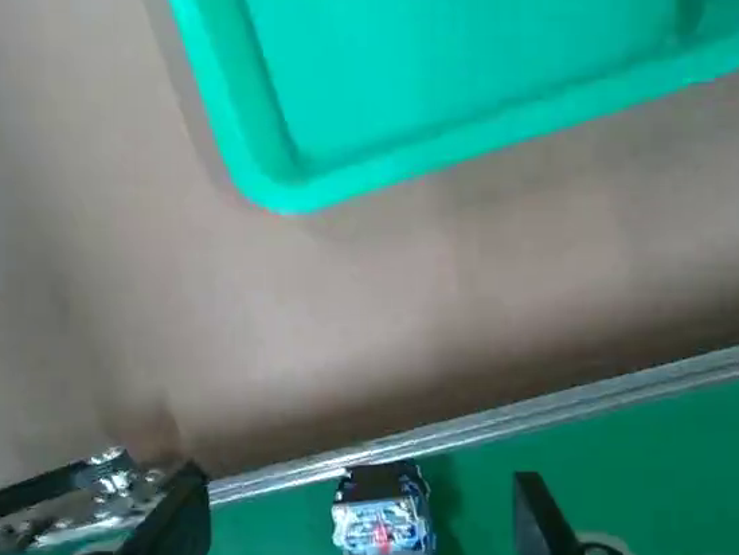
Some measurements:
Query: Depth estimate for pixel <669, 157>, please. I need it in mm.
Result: 255 mm
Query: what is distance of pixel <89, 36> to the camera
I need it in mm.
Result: 302 mm
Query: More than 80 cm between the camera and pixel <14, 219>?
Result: No
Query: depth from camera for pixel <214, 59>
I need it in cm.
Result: 26.3 cm
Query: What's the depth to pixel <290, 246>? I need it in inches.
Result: 11.7 in
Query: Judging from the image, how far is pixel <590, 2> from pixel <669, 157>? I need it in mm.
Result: 86 mm
